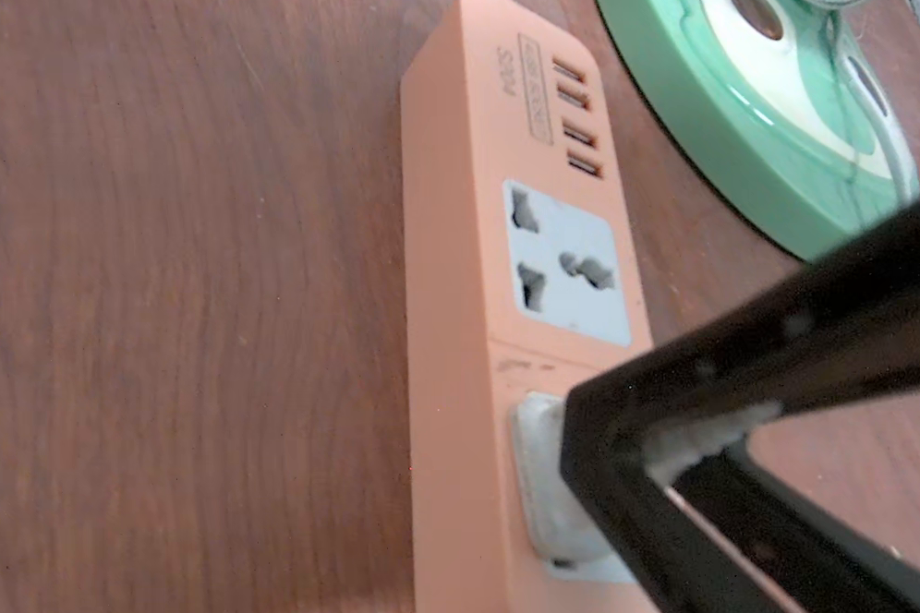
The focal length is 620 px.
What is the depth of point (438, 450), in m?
0.124
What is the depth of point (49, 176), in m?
0.116
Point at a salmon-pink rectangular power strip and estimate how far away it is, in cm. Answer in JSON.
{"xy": [527, 314], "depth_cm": 12.2}
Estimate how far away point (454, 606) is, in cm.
11.1
